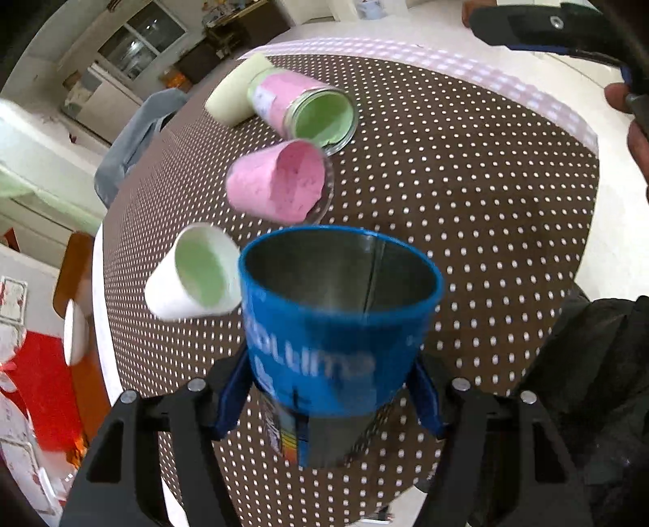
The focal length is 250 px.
<question>If you measured straight from the pink cup seen at <280, 182> to the cream cup seen at <235, 86> with a ruler, what would you get (m)? Digits only.</question>
<answer>0.209</answer>
<question>What's the camera's distance to the blue metal cup seen at <336, 324> (m)? Digits only.</question>
<answer>0.058</answer>
<question>Along the viewing direction, how far away is the pink-and-green jar seen at <308, 108> (m)? Digits only.</question>
<answer>0.170</answer>
<question>dist the pink-and-green jar seen at <308, 108> to the spot at <363, 470> (m)? Digits only.</question>
<answer>0.270</answer>
